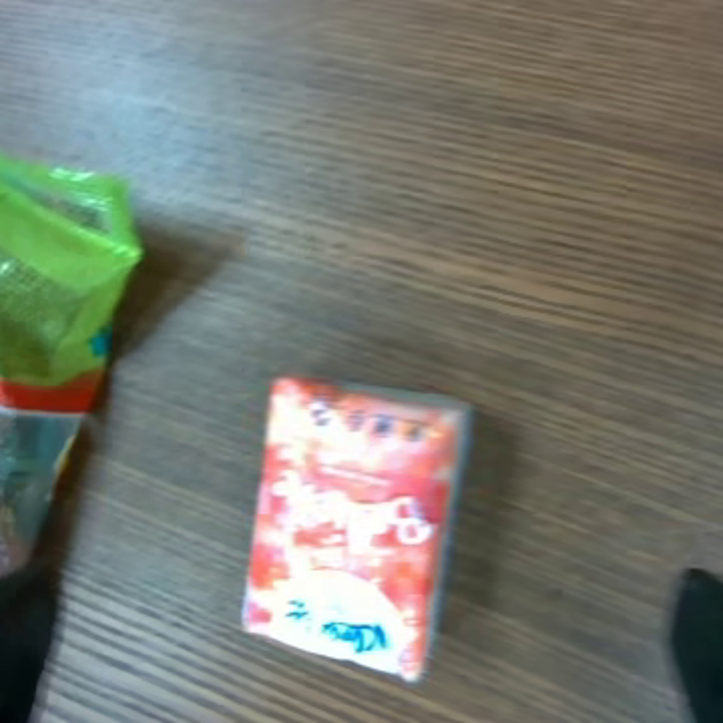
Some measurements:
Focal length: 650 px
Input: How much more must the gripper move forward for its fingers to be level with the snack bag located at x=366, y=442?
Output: 7.1 centimeters ahead.
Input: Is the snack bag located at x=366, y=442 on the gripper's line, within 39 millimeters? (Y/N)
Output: Y
